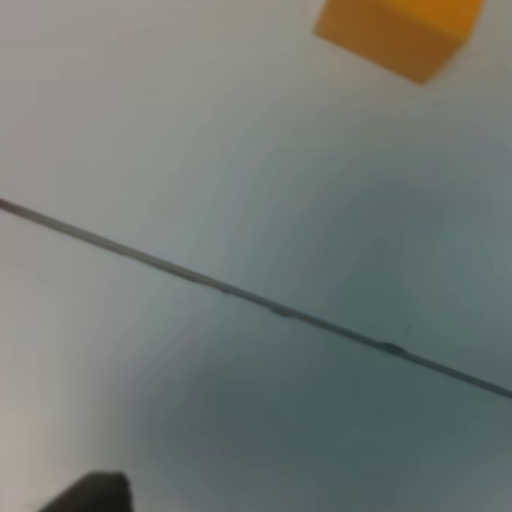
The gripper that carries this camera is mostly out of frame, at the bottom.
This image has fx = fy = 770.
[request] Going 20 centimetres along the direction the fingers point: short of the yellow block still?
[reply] no
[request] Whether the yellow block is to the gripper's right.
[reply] yes
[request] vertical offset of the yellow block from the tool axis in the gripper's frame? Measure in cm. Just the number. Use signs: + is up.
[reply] 5.9
